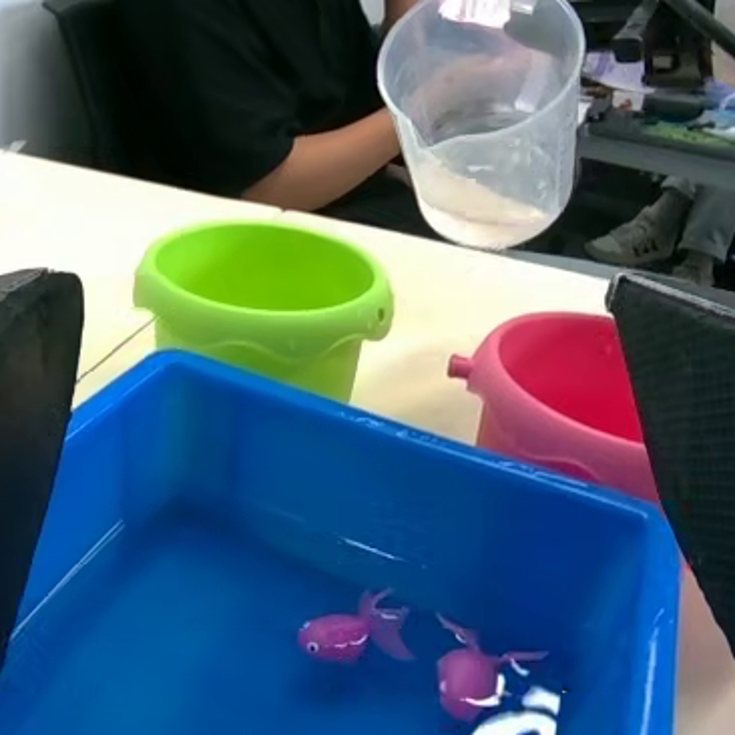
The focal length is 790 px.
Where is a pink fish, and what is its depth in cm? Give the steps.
Pixel: (338, 639)
Edges: (301, 628), (402, 625)
Apparent span = √((402 - 301)² + (628 - 625)²) = 101 px
Actual span ≈ 3.6 cm
Distance from the camera = focal length · actual span / apparent span = 790 · 3.6 / 101 = 28.2 cm
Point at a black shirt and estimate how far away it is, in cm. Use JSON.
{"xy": [250, 39], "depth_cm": 94.7}
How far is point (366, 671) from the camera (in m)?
0.258
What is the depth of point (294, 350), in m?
0.313
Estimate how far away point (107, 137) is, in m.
0.963
